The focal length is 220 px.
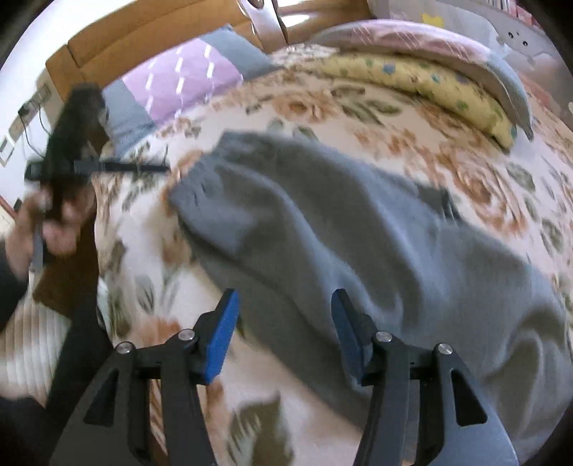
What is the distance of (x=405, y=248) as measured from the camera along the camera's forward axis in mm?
154

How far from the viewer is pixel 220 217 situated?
227 millimetres

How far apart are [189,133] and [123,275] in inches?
13.99

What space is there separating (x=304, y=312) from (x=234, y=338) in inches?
2.66

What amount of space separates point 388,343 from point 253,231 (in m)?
0.161

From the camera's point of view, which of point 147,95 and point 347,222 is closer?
point 347,222

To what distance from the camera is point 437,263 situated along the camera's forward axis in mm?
152

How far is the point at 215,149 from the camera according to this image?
0.308 m

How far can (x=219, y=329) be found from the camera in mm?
83

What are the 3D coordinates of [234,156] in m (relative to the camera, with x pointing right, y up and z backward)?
(-0.069, 0.110, -0.282)

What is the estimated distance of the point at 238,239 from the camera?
0.691 ft

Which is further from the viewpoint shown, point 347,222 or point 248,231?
point 248,231

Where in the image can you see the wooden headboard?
(150, 36)

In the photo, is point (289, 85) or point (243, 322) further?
point (289, 85)

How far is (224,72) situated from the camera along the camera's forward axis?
0.540m

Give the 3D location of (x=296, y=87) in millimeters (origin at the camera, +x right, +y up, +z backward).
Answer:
(30, 374, -462)

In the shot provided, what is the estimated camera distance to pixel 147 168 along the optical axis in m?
0.200

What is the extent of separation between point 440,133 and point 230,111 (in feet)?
1.499
